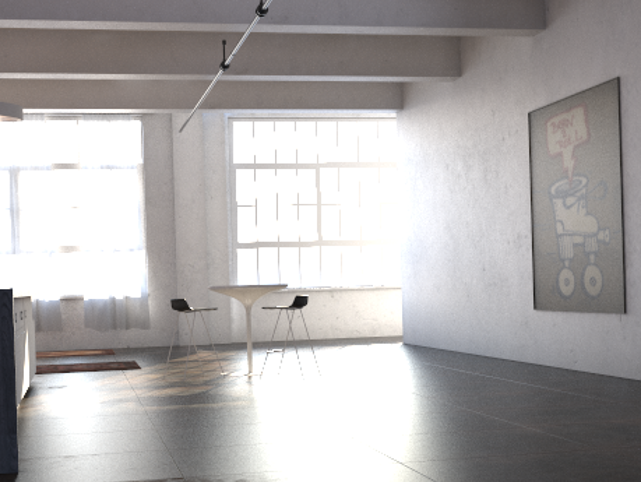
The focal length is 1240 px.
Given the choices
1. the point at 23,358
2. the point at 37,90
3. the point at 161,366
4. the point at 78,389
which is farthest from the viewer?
the point at 37,90

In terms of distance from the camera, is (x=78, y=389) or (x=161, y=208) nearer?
(x=78, y=389)

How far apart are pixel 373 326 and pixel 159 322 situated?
362 centimetres

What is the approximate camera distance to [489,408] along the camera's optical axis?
345 inches

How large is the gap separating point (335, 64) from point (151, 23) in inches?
146

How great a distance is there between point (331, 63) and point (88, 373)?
15.5 feet

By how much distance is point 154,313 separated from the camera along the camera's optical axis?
2026 cm

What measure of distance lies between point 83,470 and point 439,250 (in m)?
10.6

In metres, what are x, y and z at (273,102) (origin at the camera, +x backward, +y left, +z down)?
(-17.97, 0.68, -1.98)

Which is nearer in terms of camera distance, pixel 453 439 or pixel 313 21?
pixel 453 439

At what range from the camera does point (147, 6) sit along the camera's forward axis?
11952 millimetres

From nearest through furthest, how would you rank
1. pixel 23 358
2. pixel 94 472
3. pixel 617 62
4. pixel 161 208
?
pixel 94 472 < pixel 23 358 < pixel 617 62 < pixel 161 208

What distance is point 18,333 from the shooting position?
31.4 feet

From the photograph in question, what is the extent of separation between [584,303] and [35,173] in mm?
10970

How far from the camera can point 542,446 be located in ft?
22.0

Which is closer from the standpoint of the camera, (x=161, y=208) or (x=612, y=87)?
(x=612, y=87)

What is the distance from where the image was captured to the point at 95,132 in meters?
20.2

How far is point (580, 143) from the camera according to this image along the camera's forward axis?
1186 cm

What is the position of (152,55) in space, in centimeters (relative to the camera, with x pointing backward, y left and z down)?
(-1483, 197, -218)

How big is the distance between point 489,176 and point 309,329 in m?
7.09

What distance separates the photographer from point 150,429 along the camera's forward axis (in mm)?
8243

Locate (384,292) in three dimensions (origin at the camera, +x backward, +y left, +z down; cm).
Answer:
(-2119, -111, 89)

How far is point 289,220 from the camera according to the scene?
21.0 metres
